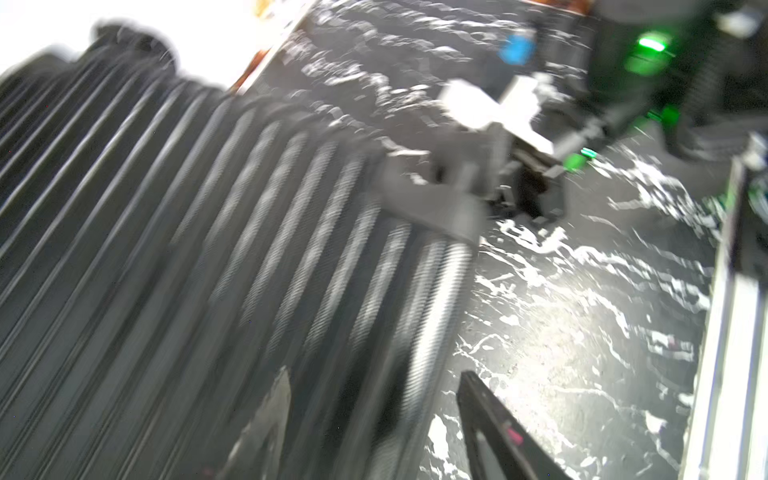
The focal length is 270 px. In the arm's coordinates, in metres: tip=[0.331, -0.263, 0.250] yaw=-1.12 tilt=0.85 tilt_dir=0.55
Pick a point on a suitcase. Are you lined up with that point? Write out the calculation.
Suitcase: at (174, 217)
Going straight down, the gripper lands at: (385, 377)
Error right in the picture ≈ -0.128 m
Error up in the picture ≈ 0.082 m
Picture right, in the arm's axes = (cos(yaw), sin(yaw)) = (cos(-1.12), sin(-1.12)) = (0.436, -0.900)
Picture up, in the arm's axes = (-sin(yaw), cos(yaw)) = (0.900, 0.436)
Move = error right × picture right + error up × picture up = -0.128 × (0.436, -0.900) + 0.082 × (0.900, 0.436) = (0.018, 0.151) m
Target = tip + move = (0.331, -0.263) + (0.018, 0.151) = (0.349, -0.112) m
Length of the move = √(0.018² + 0.151²) = 0.152 m
Lined up (within 0.02 m)? 0.152 ≥ 0.02, so no
